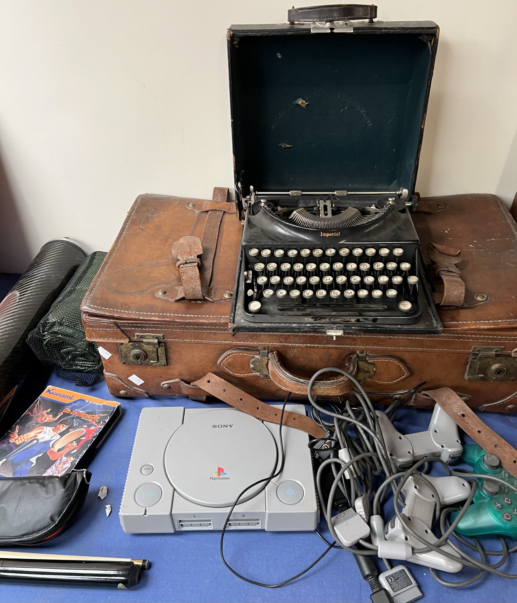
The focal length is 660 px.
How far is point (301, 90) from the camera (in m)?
1.050
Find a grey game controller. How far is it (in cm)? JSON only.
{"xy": [421, 441], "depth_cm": 96.7}
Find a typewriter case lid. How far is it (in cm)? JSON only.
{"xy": [329, 102], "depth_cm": 106.0}
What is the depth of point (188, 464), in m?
0.918
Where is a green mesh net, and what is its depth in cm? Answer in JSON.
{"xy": [69, 330], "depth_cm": 107.6}
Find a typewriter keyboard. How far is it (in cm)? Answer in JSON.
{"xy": [332, 280], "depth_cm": 96.2}
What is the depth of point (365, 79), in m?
1.036
